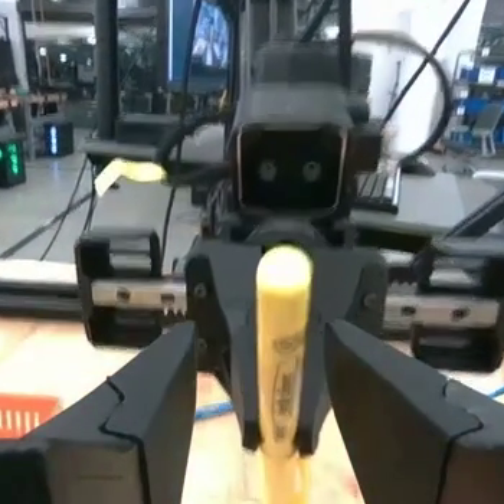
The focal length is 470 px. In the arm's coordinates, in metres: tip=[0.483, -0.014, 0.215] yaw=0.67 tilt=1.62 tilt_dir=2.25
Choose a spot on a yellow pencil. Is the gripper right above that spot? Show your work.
Yellow pencil: pixel (284, 268)
Where the gripper would land: (264, 356)
Offset right in the image ≈ 0.002 m
Offset up in the image ≈ -0.014 m (as if seen from straight overhead; perspective puts the point's pixel above the landing spot)
Image right, in the arm's axes = (cos(yaw), sin(yaw)) = (cos(0.67), sin(0.67)) = (0.784, 0.621)
Image up, in the arm's axes = (-sin(yaw), cos(yaw)) = (-0.621, 0.784)
Move = offset right · image right + offset up · image up = 0.002 · (0.784, 0.621) + (-0.014) · (-0.621, 0.784) = (0.010, -0.010) m
Target = tip + move = (0.483, -0.014) + (0.010, -0.010) = (0.493, -0.024) m
Length of the move = √(0.010² + (-0.010)²) = 0.014 m
Lined up (within 0.02 m)? 0.014 < 0.02, so yes
